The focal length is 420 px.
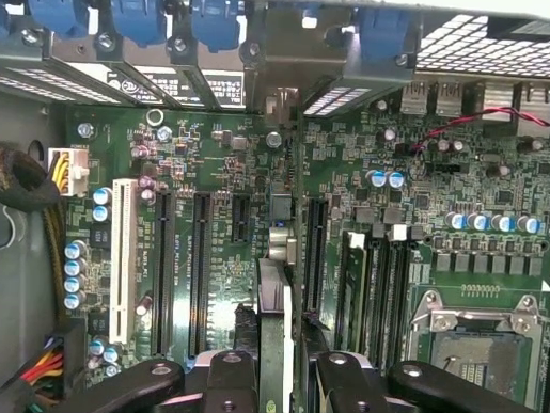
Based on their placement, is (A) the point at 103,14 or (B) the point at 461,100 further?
(B) the point at 461,100

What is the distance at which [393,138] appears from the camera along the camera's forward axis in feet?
0.750

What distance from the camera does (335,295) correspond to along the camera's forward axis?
0.771 ft

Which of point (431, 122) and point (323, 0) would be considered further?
point (431, 122)

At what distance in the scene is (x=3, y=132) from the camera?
0.173 m

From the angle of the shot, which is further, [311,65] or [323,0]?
[311,65]

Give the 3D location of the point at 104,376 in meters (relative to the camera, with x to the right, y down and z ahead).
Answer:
(-0.095, 0.095, 0.232)

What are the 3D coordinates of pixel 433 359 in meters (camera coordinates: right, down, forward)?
(0.089, 0.086, 0.242)

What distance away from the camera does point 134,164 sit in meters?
0.222

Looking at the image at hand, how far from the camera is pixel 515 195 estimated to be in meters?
0.237

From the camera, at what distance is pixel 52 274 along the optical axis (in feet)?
0.737

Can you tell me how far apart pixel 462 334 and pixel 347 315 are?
0.067 metres

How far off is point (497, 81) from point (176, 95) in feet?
0.484

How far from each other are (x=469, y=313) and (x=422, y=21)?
0.177m

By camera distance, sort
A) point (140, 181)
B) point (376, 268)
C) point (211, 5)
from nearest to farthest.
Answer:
point (211, 5) < point (140, 181) < point (376, 268)

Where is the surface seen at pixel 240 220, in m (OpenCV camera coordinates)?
(-0.018, 0.007, 0.221)

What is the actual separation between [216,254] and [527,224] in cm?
16.8

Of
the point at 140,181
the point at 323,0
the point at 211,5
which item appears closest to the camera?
the point at 323,0

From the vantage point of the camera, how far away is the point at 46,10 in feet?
0.322

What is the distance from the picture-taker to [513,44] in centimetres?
14.5

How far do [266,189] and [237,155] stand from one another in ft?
0.079

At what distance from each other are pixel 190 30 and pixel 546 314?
9.78 inches

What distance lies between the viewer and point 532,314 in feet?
0.794
